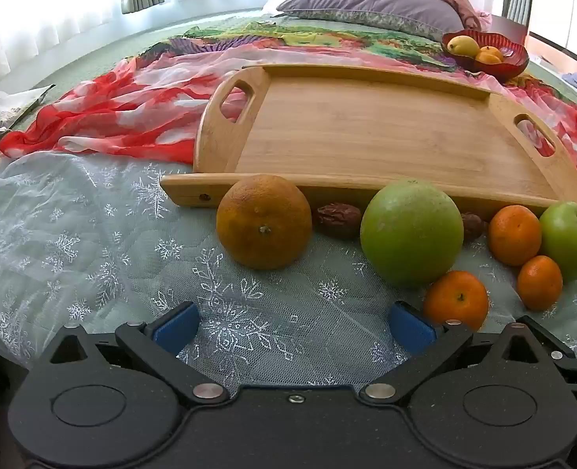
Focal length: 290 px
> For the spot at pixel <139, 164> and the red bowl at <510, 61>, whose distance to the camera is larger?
Of the pair the spot at pixel <139, 164> and the red bowl at <510, 61>, the one farther out is the red bowl at <510, 61>.
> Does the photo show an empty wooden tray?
Yes
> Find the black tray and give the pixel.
This image doesn't seem to have a black tray in it.
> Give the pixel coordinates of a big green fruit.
<412, 233>
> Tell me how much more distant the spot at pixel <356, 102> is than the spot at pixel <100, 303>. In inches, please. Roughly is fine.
The spot at pixel <356, 102> sits deeper in the scene than the spot at pixel <100, 303>, by 5 inches.
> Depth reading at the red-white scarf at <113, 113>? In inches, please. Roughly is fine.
The red-white scarf at <113, 113> is at a depth of 11 inches.
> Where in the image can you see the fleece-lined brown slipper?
I don't see a fleece-lined brown slipper.
